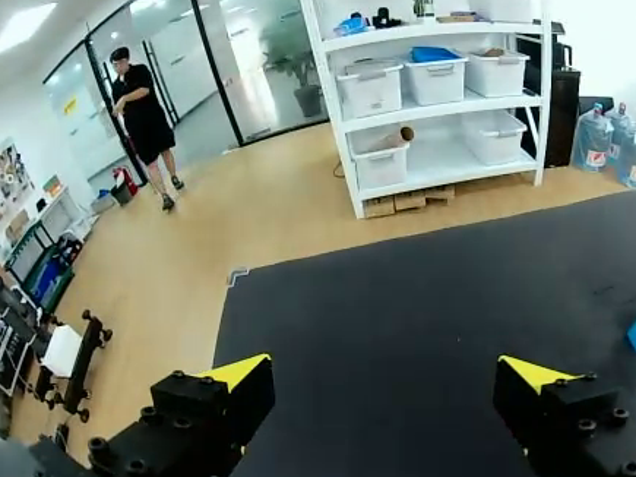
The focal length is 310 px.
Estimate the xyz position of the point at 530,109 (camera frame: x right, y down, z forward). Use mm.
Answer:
(1187, -785, 1365)

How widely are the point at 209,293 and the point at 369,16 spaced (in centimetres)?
178.4

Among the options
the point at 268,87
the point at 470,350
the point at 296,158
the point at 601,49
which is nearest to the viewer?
the point at 470,350

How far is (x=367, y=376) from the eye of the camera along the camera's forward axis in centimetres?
31.5

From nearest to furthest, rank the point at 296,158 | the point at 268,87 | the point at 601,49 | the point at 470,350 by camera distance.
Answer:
1. the point at 470,350
2. the point at 601,49
3. the point at 296,158
4. the point at 268,87

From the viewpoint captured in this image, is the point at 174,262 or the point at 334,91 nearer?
the point at 334,91

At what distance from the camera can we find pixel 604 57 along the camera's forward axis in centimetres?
117.8

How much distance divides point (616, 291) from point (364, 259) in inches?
14.70

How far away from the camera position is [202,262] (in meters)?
1.895

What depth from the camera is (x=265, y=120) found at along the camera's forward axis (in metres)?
3.120

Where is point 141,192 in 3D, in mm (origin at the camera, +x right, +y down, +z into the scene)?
(-2224, -565, 3342)

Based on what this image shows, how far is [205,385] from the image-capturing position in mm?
77

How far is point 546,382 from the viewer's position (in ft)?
0.211

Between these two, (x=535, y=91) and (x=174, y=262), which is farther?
(x=174, y=262)

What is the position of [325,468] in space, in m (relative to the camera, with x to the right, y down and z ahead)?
(-0.006, 0.229, 0.247)

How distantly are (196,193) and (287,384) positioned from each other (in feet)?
8.742

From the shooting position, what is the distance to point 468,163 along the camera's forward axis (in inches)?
61.70

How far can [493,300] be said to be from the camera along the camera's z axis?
33.0 cm

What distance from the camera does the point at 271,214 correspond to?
6.724 ft

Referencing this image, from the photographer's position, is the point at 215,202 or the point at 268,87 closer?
the point at 215,202

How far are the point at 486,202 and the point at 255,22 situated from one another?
2.595m

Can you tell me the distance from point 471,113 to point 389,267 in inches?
59.85

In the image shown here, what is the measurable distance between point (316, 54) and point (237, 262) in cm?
119.4
